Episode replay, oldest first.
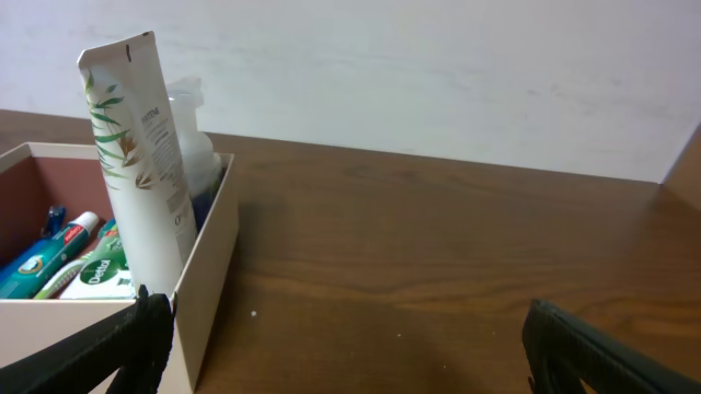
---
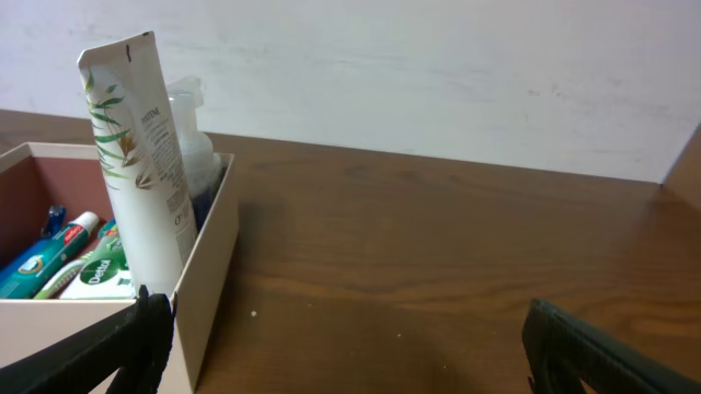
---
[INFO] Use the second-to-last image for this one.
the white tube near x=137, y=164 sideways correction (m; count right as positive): -0.111
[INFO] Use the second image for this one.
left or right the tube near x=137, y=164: left
